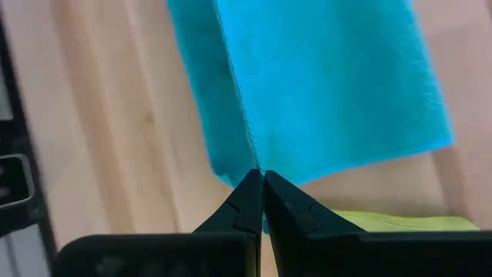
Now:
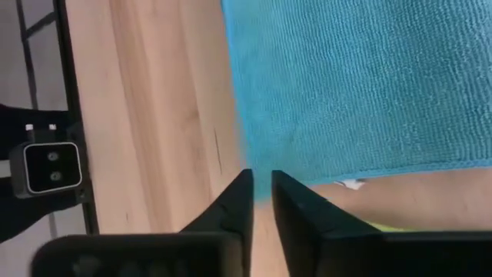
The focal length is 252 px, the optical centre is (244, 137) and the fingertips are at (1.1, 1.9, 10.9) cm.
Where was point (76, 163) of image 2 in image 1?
[26, 176]
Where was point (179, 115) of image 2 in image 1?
[135, 116]
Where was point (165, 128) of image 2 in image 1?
[121, 132]
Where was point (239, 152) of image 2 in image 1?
[199, 153]
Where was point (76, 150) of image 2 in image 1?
[24, 163]
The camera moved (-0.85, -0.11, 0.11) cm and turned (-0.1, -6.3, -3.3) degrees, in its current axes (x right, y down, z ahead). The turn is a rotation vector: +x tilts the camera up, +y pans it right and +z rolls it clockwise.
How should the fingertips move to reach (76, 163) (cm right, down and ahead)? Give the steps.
Same point in image 1: (26, 176)
Lens distortion: small
Without the rotation = (26, 176) rotated by (0.1, 6.3, 3.3) degrees = (69, 162)
Disparity in x = 69 - 76 = -7 px, too small to triangulate
Depth by eye ≈ 23.9 cm
Right of the camera ≈ -16.2 cm
Down from the camera ≈ 2.6 cm
From the fingertips = (right, down, depth) - fingertips = (-16.2, 2.6, 23.9) - (1.1, 1.9, 10.9) = (-17.3, 0.7, 13.0) cm
Is that point where the fingertips would close? no
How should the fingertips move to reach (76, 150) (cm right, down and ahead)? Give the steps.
Same point in image 1: (24, 163)
Lens distortion: small
Without the rotation = (24, 163) rotated by (0.1, 6.3, 3.3) degrees = (68, 150)
Disparity in x = 68 - 76 = -8 px, too small to triangulate
Depth by eye ≈ 24.2 cm
Right of the camera ≈ -16.4 cm
Down from the camera ≈ 1.3 cm
From the fingertips = (right, down, depth) - fingertips = (-16.4, 1.3, 24.2) - (1.1, 1.9, 10.9) = (-17.5, -0.6, 13.3) cm
Is that point where the fingertips would close? no
